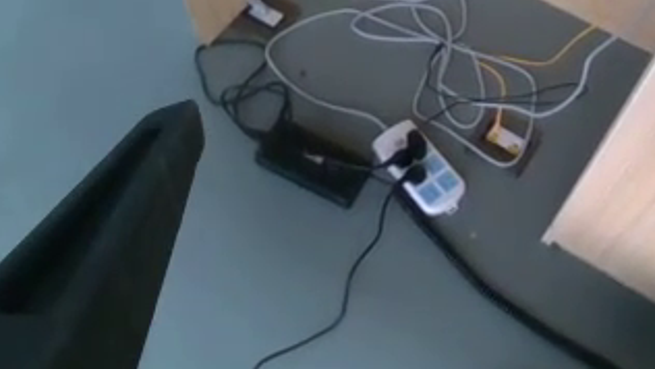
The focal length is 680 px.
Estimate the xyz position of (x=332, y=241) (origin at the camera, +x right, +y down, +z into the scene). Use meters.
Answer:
(0.011, 0.086, 1.063)

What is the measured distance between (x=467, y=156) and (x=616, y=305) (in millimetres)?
325

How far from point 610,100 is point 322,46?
1.662 feet

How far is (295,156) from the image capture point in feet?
3.603

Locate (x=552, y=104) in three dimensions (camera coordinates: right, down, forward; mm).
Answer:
(381, -135, 1121)

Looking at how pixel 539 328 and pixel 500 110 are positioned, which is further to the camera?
pixel 500 110

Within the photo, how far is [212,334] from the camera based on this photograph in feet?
3.320

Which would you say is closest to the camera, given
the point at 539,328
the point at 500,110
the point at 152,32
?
the point at 539,328

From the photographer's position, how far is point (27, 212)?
111.0cm

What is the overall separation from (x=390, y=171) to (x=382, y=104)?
0.125 m

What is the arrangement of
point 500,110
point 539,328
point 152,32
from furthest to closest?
point 152,32, point 500,110, point 539,328

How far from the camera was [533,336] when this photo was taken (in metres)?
0.989

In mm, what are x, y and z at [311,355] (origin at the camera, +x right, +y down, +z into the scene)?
(-18, 240, 995)

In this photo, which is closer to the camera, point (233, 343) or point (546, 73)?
point (233, 343)

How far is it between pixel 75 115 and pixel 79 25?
18.3 centimetres

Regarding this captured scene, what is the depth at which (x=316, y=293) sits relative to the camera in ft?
3.381

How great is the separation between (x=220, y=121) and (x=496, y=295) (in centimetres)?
52.5

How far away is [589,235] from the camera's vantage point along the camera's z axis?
924mm

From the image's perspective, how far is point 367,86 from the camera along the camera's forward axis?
45.52 inches

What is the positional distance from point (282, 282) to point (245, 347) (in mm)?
104

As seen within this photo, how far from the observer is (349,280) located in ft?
3.402

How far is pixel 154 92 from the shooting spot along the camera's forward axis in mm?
1191

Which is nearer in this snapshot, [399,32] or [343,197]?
[343,197]
